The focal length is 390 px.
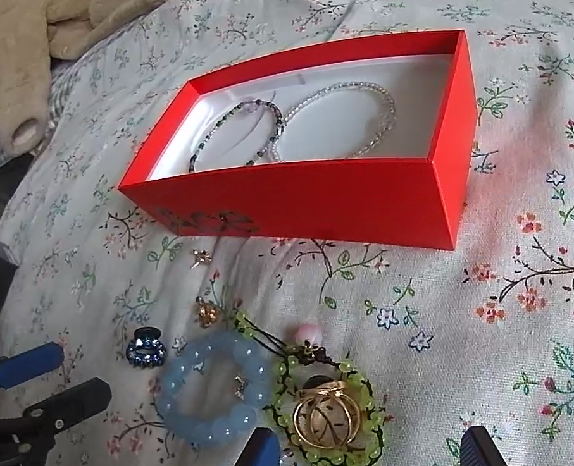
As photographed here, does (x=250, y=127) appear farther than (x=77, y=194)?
No

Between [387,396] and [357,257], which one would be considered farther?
[357,257]

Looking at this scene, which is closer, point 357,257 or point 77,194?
point 357,257

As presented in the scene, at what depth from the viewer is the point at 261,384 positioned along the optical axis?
6.37 inches

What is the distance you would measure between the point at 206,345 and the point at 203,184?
0.082 metres

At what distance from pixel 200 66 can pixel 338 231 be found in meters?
0.332

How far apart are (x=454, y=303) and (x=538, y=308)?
0.118 ft

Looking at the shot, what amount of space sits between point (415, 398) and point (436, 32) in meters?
0.166

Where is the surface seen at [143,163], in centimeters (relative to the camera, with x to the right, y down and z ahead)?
(-8.9, -4.7, 23.0)

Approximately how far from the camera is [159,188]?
0.199 m

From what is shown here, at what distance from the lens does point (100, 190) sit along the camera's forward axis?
347 millimetres

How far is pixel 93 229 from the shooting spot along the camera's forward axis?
29.8 cm

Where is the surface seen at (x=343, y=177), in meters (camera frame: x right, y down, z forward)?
(0.020, -0.021, 0.141)

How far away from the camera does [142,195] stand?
0.214 m

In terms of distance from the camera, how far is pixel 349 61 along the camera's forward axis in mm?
197

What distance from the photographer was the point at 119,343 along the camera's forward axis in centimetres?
23.2

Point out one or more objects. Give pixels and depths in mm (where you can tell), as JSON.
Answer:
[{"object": "red box", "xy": [305, 200], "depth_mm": 166}, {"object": "blue bead bracelet", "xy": [211, 389]}, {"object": "dark beaded bracelet", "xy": [236, 134]}]

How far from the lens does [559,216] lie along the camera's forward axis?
145mm
